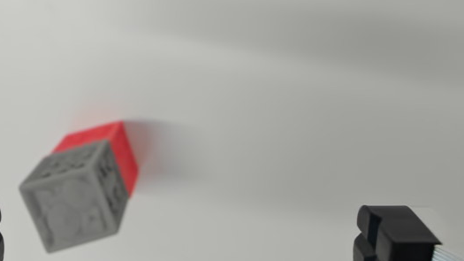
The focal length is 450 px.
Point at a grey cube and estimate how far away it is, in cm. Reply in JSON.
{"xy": [73, 193], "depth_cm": 30.5}
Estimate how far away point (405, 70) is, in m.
0.384
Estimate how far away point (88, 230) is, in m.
0.311
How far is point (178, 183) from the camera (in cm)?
41.7
